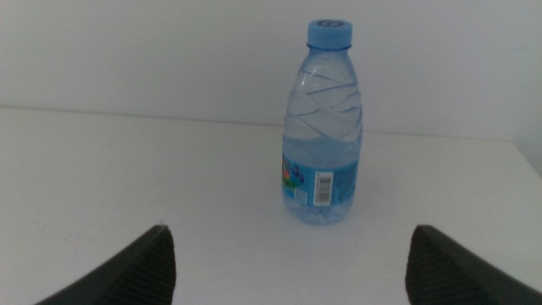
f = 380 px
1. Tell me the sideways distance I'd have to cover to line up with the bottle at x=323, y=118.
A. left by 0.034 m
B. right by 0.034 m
B
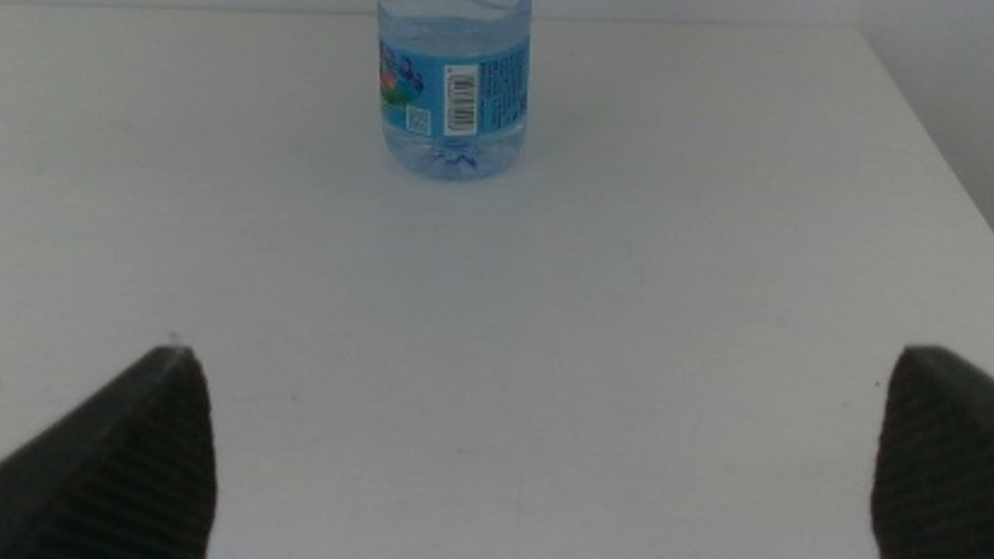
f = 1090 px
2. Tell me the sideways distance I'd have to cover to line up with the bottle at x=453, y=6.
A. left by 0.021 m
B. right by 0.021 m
A
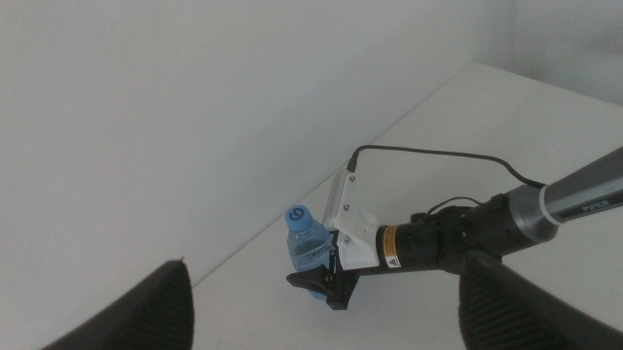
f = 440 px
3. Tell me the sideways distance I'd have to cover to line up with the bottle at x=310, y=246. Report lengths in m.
left by 0.005 m
